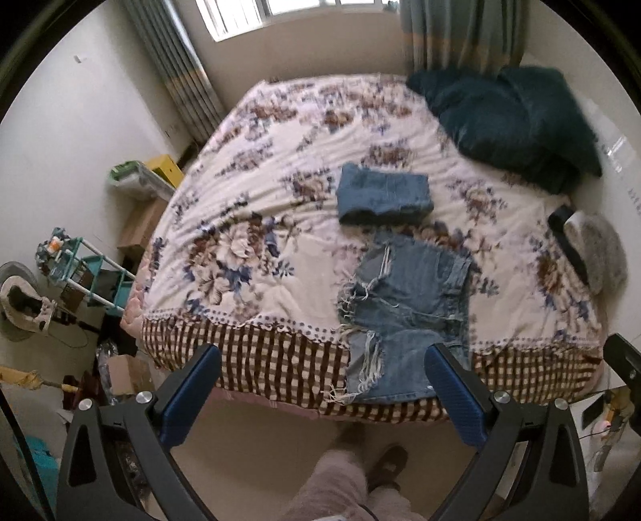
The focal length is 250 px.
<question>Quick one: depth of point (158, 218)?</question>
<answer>Depth: 144.1 centimetres.</answer>
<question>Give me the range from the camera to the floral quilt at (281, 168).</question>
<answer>Approximately 88.2 centimetres.</answer>
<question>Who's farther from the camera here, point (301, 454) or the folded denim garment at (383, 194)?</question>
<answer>That would be point (301, 454).</answer>
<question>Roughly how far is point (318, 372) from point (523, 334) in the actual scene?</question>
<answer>Estimated: 56.3 centimetres.</answer>
